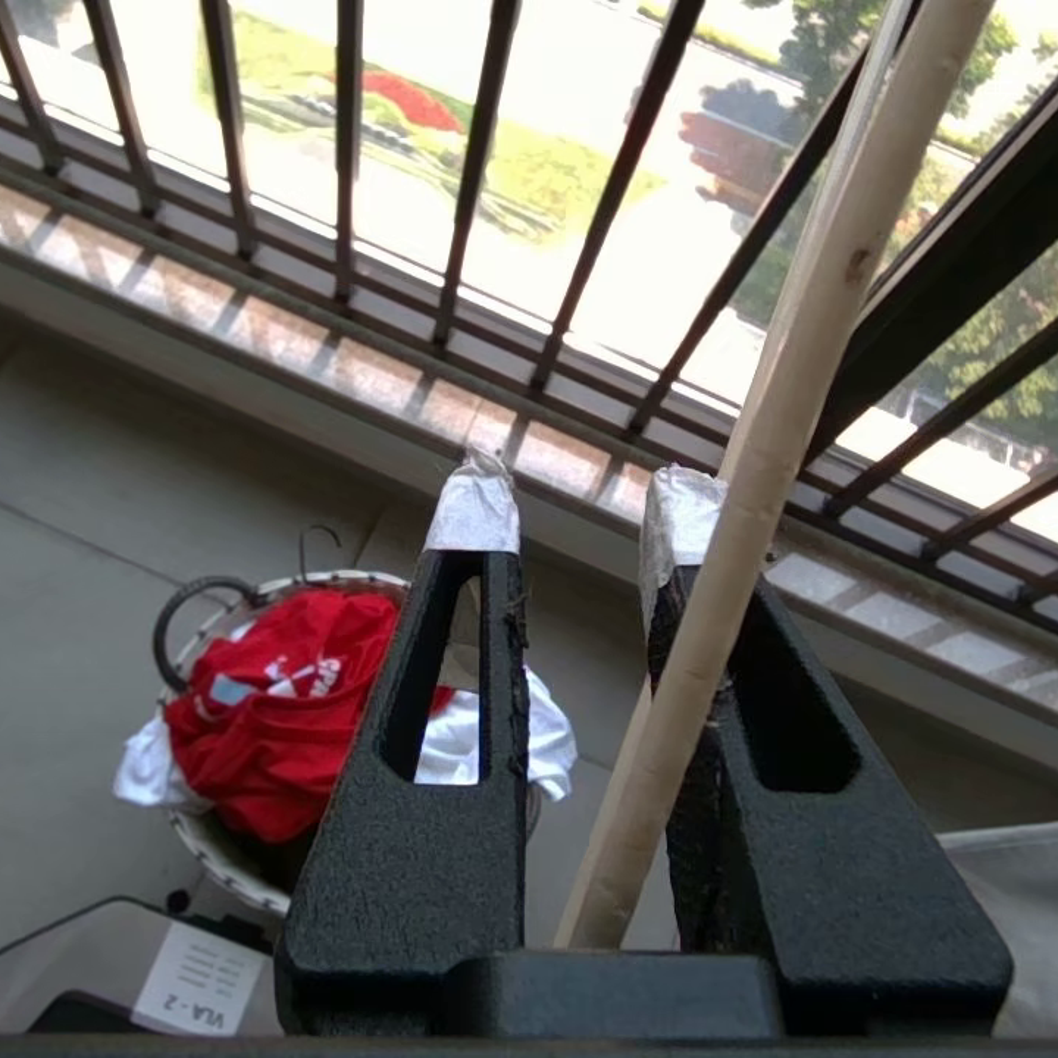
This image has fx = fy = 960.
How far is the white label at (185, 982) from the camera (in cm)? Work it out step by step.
Real span ≈ 10.0 cm
Endpoints: (152, 968), (245, 1008)
Apparent span = sqrt((245 - 152)^2 + (1008 - 968)^2) = 101 px
Depth = focal length * real span / apparent span = 960 * 10.0 / 101 = 95.0 cm
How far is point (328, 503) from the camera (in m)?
1.371
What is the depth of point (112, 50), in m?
0.916
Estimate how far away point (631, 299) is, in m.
0.988
